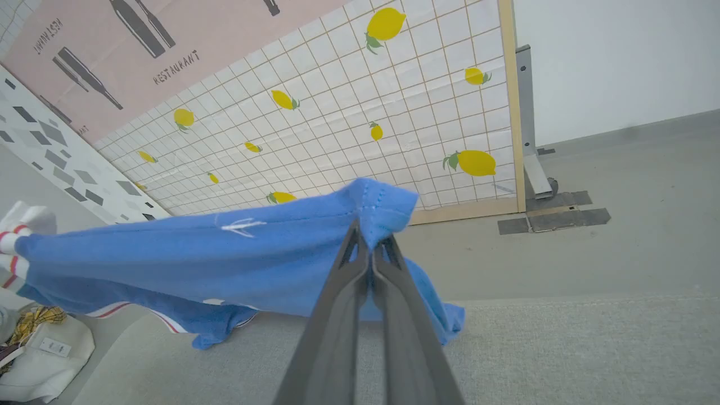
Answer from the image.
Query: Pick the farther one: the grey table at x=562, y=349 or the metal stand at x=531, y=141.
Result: My answer is the metal stand.
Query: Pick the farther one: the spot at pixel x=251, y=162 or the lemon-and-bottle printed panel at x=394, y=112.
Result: My answer is the spot at pixel x=251, y=162.
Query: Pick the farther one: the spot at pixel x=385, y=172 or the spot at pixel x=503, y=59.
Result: My answer is the spot at pixel x=385, y=172.
